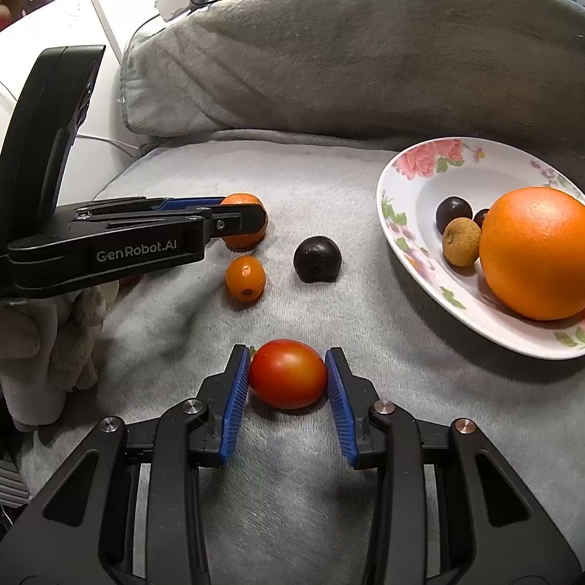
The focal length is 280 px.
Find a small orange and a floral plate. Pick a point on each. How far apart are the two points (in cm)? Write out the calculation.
Small orange: pixel (246, 279), depth: about 15.2 cm
Floral plate: pixel (474, 169), depth: about 16.1 cm
Gap in the image plane: about 18.5 cm
Depth gap = 16.1 - 15.2 = 0.9 cm
Total distance = sqrt(gap in the image plane^2 + depth gap^2) = sqrt(18.5^2 + 0.9^2) = 18.5 cm
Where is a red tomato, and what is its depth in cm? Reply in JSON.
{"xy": [288, 374], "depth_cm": 10.5}
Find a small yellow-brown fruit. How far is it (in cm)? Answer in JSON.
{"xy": [461, 236], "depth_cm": 12.3}
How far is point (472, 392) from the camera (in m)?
0.098
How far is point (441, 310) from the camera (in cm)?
12.7
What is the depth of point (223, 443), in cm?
6.6
